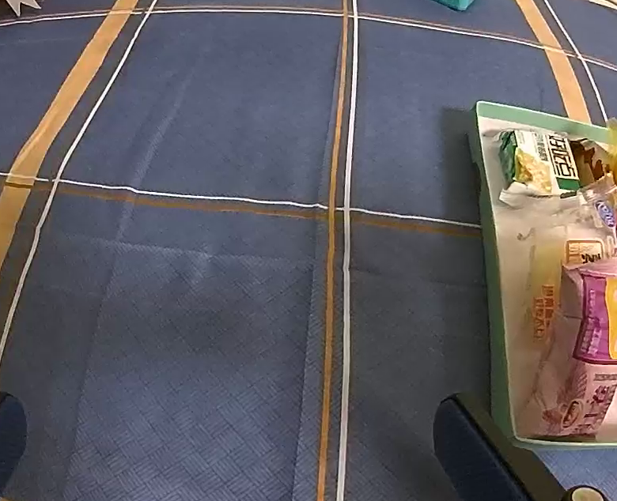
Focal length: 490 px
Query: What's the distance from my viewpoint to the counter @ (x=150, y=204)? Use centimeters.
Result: It's 29.9 cm away.
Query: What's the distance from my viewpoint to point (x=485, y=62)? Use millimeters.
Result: Roughly 395 mm from the viewpoint.
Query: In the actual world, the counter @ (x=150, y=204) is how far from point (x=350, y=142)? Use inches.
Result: Close to 5.6 in.
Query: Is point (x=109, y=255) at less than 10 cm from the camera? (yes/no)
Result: No
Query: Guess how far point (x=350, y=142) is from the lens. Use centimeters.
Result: Roughly 33.4 cm from the viewpoint.
